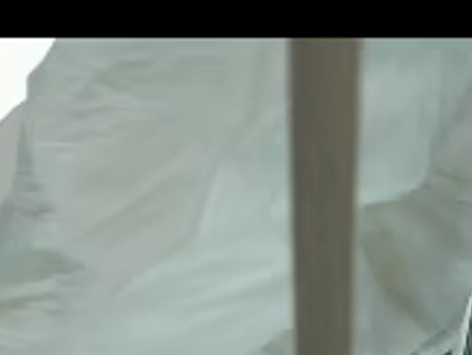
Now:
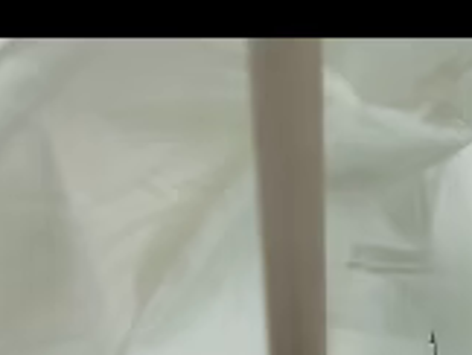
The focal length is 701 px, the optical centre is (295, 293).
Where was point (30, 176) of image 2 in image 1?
out of view
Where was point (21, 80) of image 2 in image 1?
out of view
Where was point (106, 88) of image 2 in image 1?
out of view
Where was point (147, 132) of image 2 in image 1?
out of view
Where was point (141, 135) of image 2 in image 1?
out of view
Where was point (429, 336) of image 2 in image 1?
out of view
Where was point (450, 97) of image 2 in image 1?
out of view
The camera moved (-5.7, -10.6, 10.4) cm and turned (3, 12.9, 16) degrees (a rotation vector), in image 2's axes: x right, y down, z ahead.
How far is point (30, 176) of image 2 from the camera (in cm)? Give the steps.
In image 1: out of view, so can't triangulate
Depth by eye ≈ 31.1 cm
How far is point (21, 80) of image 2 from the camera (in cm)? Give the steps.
In image 1: out of view, so can't triangulate
Depth by eye ≈ 31.9 cm
